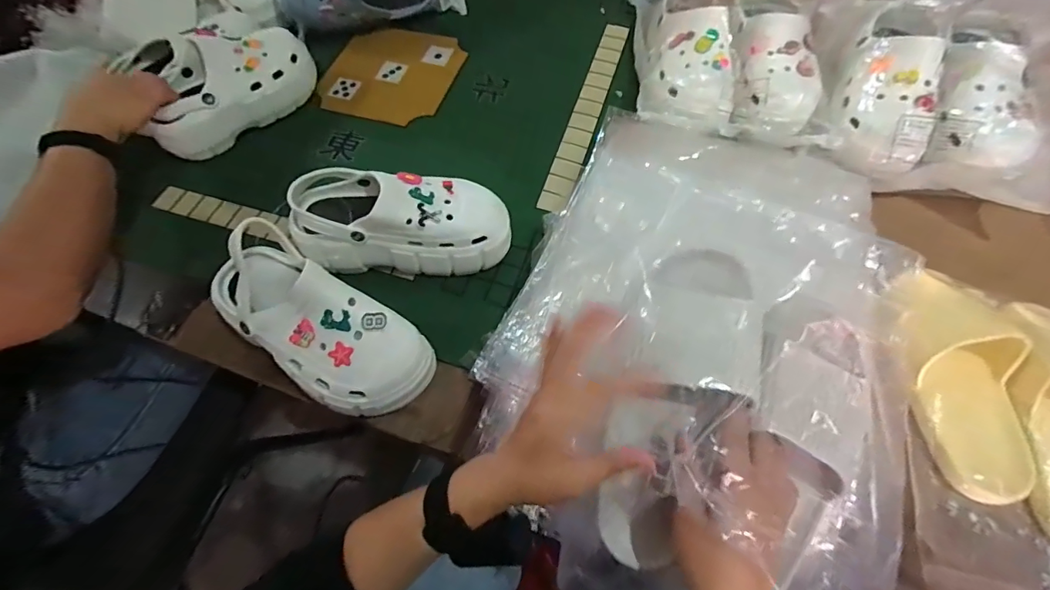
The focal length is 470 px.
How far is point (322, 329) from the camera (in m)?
0.423
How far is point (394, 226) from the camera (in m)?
0.511
